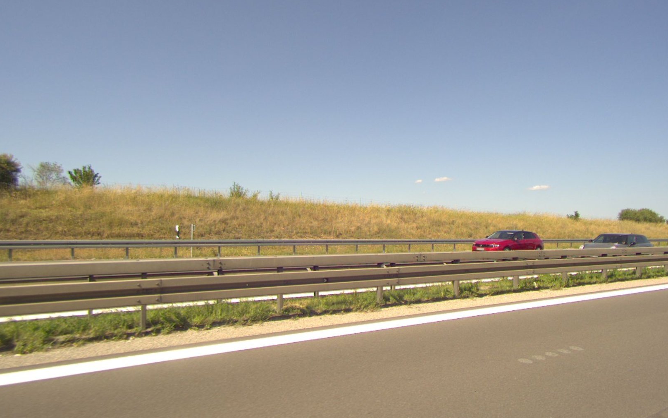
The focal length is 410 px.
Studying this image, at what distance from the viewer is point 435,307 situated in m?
7.03

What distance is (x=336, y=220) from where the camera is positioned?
91.0ft

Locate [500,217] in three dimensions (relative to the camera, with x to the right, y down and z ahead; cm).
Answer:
(1555, 78, 3849)

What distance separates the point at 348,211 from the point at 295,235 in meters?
8.93

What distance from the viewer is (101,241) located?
16.6 meters

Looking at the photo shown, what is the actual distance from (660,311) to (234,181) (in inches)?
1005

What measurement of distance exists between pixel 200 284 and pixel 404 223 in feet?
85.7

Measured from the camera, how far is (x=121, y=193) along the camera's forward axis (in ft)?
74.8

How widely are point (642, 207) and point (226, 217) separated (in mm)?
62435

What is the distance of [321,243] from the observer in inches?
960

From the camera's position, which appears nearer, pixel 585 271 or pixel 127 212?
pixel 585 271

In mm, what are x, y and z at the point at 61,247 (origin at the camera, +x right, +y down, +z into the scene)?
(-11439, 1552, 16736)

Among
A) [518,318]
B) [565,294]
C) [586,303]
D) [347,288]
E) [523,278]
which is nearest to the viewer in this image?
[518,318]

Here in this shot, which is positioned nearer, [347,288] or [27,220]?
[347,288]

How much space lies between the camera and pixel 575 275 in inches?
444

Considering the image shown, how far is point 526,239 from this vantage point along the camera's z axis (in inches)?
860

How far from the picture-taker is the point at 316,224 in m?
26.3

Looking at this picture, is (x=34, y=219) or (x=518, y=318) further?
(x=34, y=219)

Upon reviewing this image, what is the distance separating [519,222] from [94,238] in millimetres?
34913

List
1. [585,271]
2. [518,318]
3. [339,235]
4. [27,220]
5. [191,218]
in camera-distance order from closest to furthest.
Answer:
[518,318], [585,271], [27,220], [191,218], [339,235]

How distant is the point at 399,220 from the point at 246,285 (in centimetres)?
2571

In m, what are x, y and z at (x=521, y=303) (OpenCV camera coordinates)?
(3.42, 1.67, 7.49)

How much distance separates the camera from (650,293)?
9087 mm
